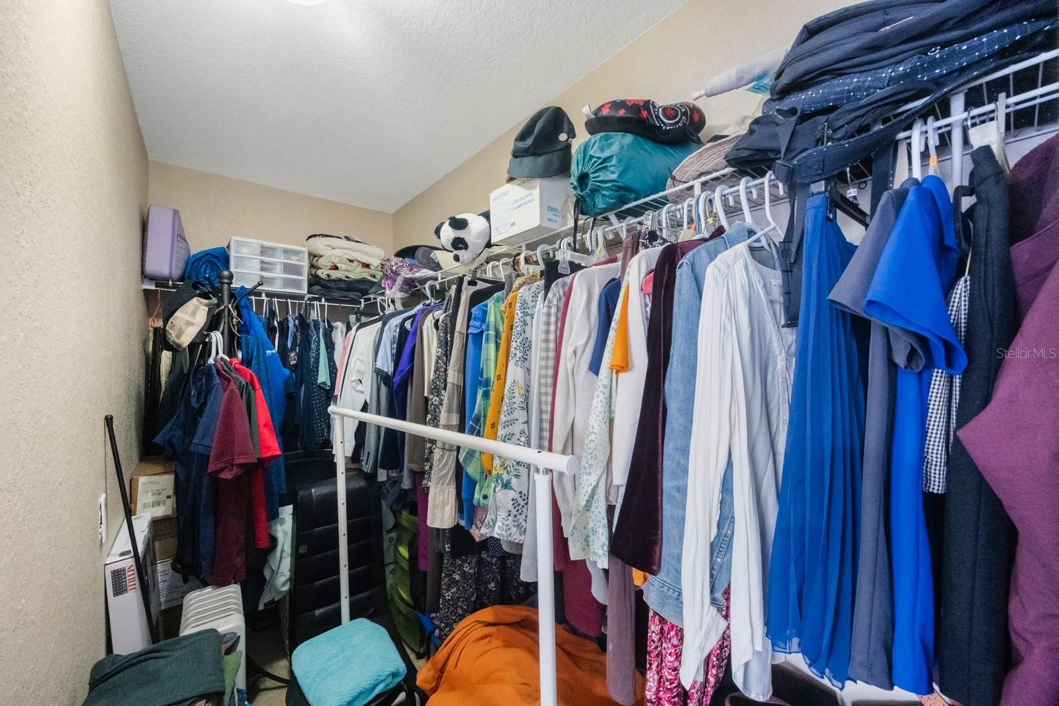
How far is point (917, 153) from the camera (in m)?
0.73
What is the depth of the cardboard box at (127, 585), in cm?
122.8
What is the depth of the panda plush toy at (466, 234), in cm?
187.1
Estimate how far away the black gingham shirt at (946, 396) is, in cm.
59.9
